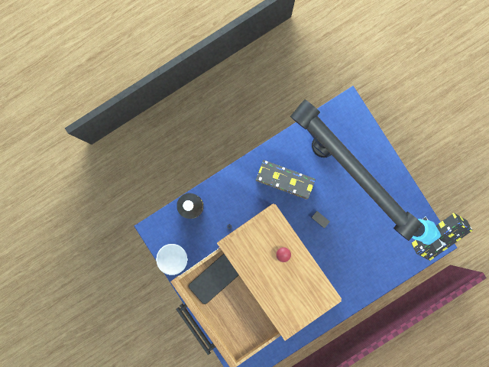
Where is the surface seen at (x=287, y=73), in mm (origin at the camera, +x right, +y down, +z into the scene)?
(150, -383, 6119)

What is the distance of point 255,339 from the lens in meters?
5.125

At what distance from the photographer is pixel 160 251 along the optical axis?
5.394 m

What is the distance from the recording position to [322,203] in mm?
5422

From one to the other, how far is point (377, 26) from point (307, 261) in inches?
54.88

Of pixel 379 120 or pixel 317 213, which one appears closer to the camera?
pixel 317 213

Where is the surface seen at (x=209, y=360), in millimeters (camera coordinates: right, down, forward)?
(-120, 612, 6101)

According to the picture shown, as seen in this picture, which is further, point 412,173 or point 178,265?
point 412,173

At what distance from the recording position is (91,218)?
6110mm

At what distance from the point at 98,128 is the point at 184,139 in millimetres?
465

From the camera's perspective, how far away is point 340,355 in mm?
5492

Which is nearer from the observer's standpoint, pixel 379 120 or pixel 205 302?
pixel 205 302

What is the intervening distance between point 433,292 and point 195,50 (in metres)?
1.087

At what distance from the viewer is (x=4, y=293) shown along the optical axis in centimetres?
610.6

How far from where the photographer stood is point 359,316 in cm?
610.3

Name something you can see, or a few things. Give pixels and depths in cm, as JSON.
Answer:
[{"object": "phone", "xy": [213, 280], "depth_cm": 512.0}, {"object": "bowl", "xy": [171, 259], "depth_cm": 541.5}]

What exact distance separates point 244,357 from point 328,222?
57.0 cm

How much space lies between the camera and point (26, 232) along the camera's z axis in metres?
6.110
